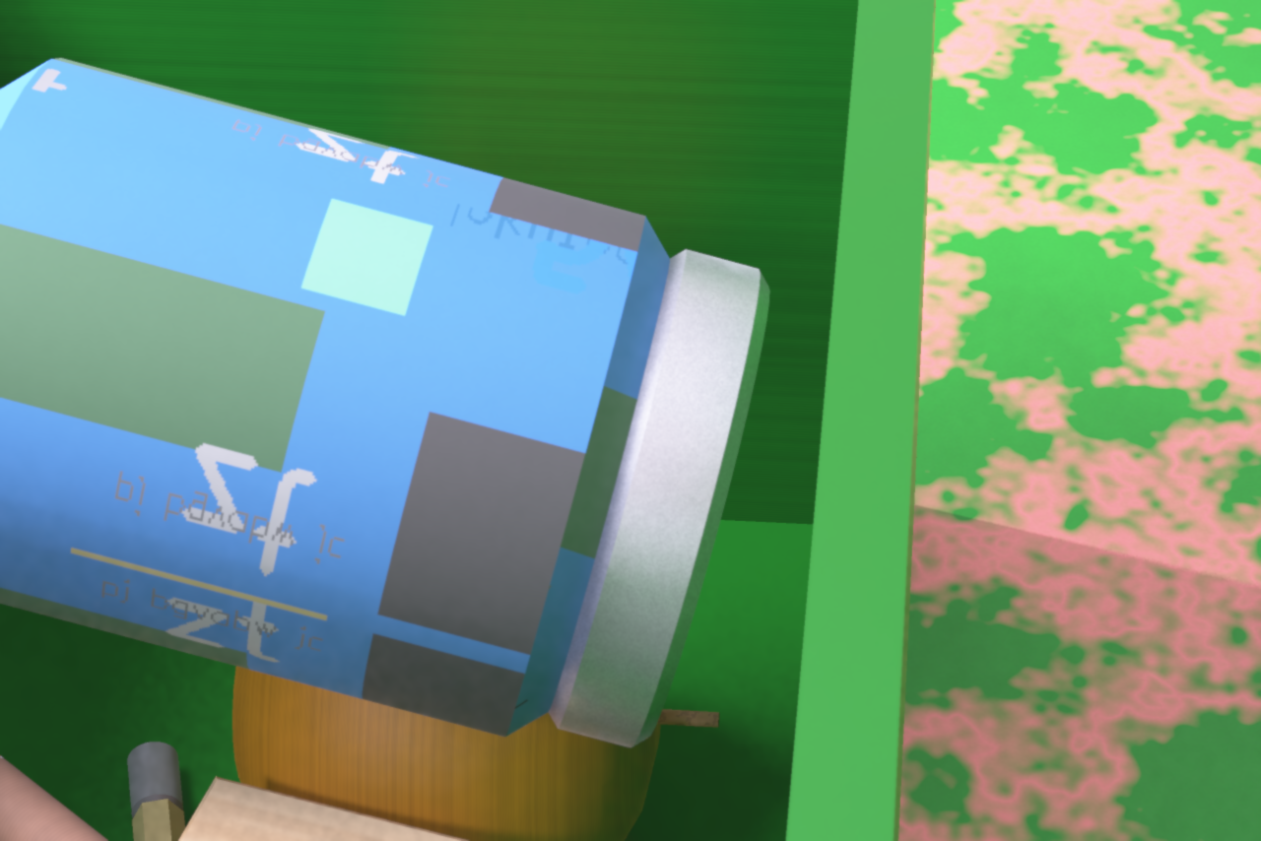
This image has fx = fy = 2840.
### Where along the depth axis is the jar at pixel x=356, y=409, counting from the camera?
37.6 cm.

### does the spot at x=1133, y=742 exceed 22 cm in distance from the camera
Yes.

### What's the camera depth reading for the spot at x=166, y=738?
52.8 cm.

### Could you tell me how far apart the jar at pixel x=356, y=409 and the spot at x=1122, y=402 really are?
26.2 cm.

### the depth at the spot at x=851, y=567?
31.5 cm.

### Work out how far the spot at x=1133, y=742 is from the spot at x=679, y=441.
17.6 cm.

